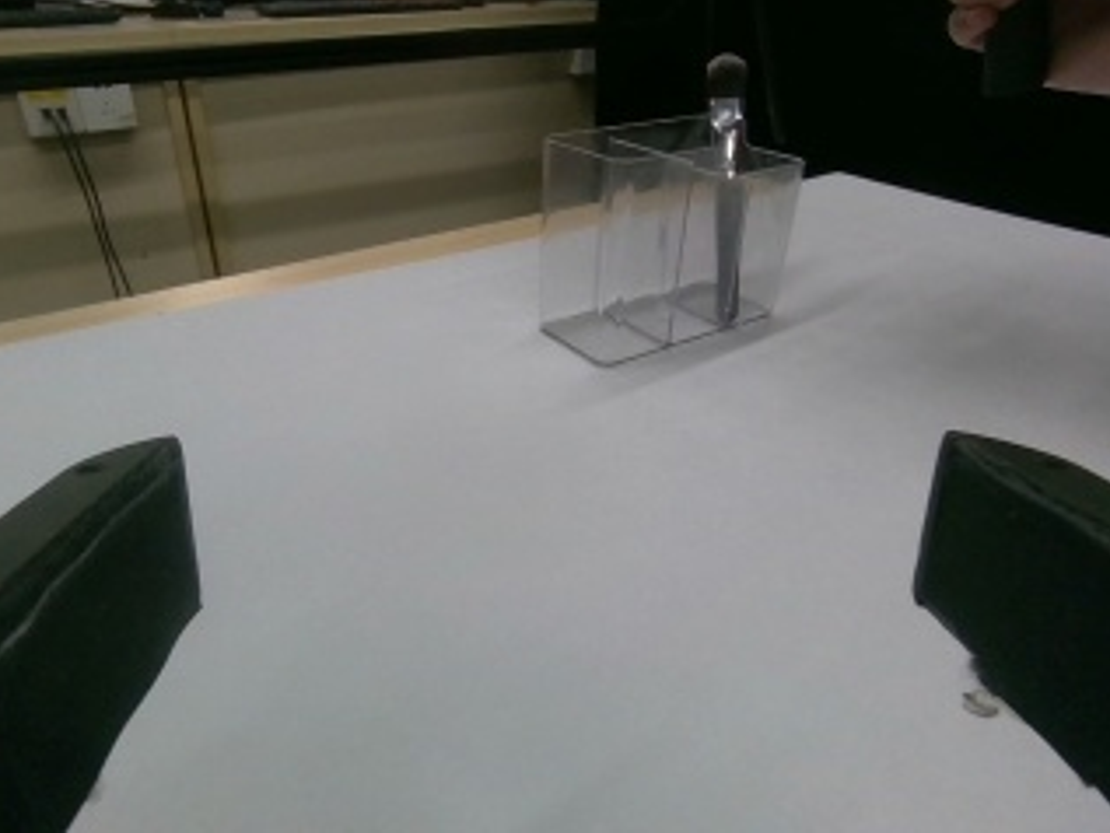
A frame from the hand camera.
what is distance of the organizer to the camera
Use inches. about 13.7 inches
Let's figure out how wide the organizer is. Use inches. about 5.1 inches
